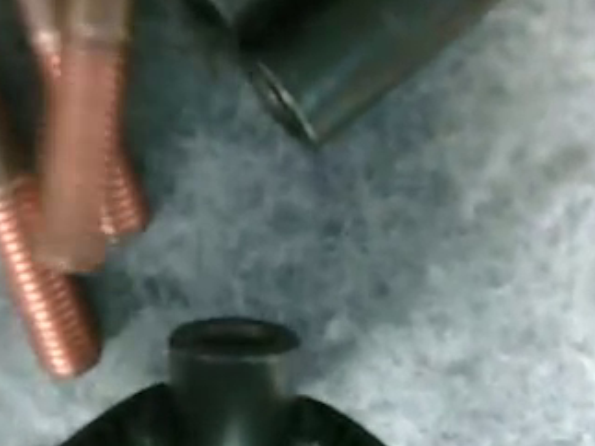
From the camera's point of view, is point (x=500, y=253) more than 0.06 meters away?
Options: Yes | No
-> Yes
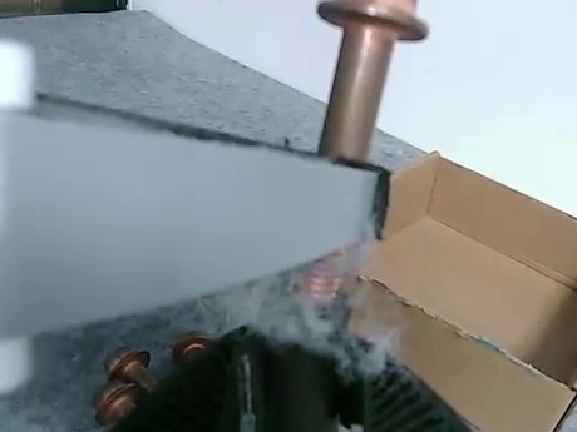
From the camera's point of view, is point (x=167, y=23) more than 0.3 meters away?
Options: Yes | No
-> Yes
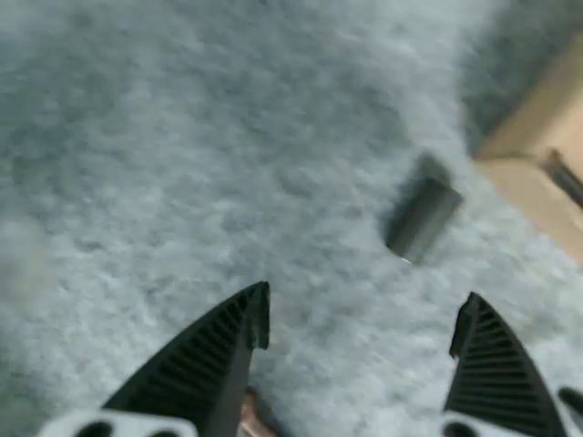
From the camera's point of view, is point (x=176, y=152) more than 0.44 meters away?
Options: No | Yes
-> No
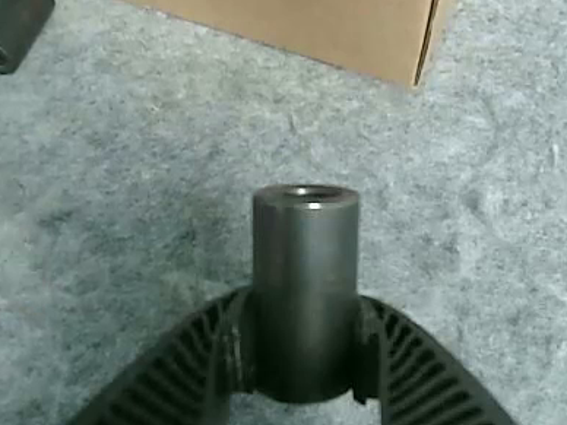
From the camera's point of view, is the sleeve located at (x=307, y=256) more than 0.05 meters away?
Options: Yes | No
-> Yes
